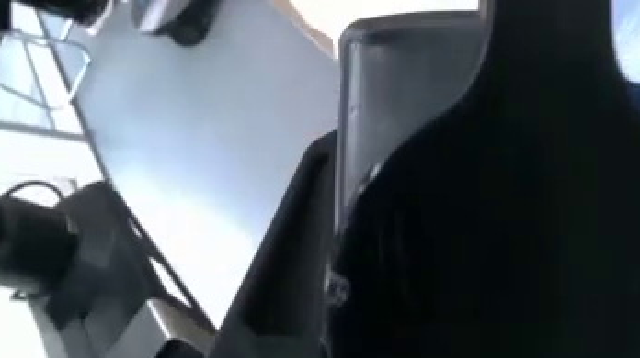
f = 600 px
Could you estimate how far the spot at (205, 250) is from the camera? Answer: Roughly 2.07 m
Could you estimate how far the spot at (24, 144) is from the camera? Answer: Roughly 2.94 m
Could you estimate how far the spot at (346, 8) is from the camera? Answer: Roughly 0.43 m
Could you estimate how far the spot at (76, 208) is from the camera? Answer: Roughly 0.64 m
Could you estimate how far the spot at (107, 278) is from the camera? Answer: Roughly 0.58 m
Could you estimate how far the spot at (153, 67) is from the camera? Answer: Roughly 2.67 m
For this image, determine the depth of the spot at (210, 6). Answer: Roughly 2.34 m
